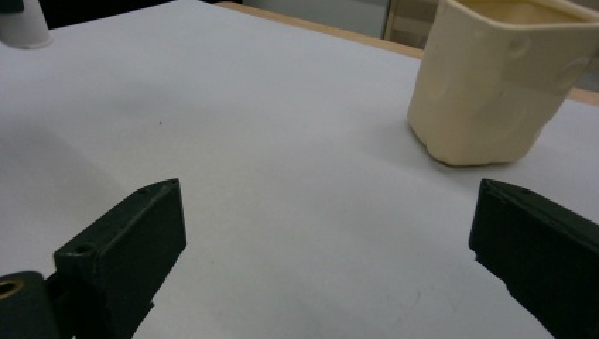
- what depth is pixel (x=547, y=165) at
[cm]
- Around 25.0 centimeters.
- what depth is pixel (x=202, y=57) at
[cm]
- Around 40.4 centimeters.
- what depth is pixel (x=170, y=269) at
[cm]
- Around 8.4 centimeters.
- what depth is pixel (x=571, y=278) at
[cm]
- Around 6.4 centimeters.
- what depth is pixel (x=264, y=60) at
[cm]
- Around 39.8 centimeters.
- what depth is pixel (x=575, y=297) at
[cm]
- Around 6.4 centimeters.
